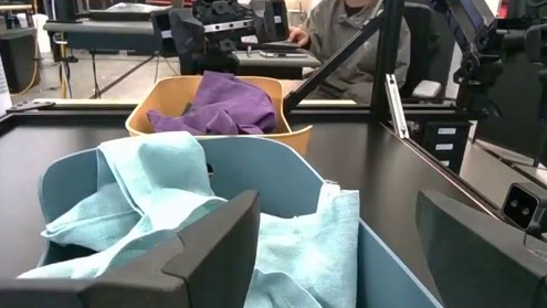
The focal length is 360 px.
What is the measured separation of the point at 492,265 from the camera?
0.07m

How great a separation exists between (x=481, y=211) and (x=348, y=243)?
349 millimetres

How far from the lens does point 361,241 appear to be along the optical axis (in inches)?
7.99

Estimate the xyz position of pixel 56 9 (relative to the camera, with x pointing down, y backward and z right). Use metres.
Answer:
(-0.422, -1.080, -0.627)

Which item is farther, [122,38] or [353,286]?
[122,38]

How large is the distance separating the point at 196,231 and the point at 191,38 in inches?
17.06

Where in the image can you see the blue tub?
[315,178]

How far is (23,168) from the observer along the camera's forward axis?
0.54m

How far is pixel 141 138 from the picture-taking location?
0.964 ft

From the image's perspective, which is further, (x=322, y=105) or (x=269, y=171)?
(x=322, y=105)

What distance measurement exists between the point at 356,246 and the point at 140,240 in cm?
11.2

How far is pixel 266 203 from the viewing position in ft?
1.10

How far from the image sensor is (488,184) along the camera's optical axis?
254.6cm

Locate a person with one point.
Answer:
(354, 6)

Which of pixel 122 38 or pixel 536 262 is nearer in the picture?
pixel 536 262

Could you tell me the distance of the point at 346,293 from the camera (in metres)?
0.19

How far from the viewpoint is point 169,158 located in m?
0.30

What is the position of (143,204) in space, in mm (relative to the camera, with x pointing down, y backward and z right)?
(34, -249, -86)

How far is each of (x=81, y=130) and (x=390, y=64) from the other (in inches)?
24.73
